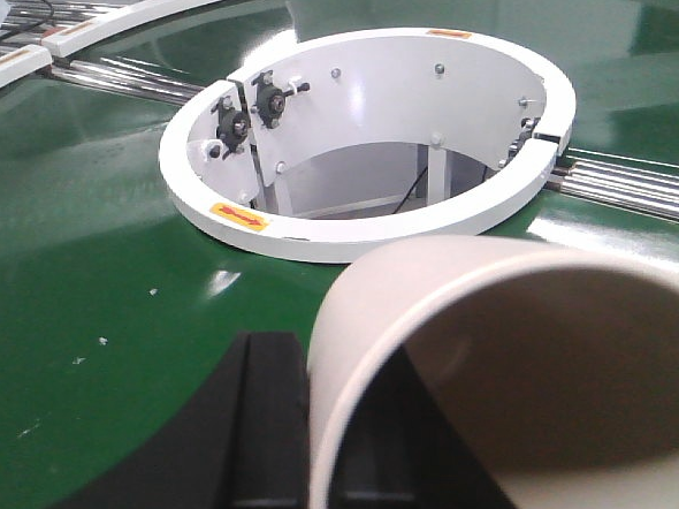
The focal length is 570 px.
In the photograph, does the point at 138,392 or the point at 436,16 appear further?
the point at 436,16

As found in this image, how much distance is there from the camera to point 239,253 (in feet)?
2.21

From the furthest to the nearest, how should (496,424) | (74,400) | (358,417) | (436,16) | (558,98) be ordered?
(436,16), (558,98), (74,400), (496,424), (358,417)

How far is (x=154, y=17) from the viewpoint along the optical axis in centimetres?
137.1

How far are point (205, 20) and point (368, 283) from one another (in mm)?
1393

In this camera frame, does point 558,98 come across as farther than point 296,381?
Yes

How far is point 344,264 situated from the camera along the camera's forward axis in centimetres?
64.1

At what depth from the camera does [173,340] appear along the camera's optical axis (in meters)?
0.58

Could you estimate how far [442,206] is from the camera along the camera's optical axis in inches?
25.42

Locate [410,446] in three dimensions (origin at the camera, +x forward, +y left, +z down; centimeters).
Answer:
(8.4, -1.0, 2.8)

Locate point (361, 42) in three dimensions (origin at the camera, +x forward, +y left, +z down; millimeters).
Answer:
(1069, -43, -404)

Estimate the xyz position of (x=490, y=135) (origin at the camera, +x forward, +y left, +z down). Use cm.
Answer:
(103.0, -27.2, -21.5)

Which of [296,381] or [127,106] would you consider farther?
[127,106]

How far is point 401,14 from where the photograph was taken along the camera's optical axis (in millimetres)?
1259

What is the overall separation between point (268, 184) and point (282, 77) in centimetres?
20.9

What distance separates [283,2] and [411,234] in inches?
39.63

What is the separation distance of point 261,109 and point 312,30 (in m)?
0.32

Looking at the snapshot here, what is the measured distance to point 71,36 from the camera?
1.23m

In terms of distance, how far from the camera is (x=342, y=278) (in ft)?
0.53

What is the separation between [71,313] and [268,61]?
604 millimetres

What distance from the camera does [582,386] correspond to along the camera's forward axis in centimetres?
13.6

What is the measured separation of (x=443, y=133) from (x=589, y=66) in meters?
0.28

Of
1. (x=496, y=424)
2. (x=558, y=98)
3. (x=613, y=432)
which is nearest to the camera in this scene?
(x=613, y=432)
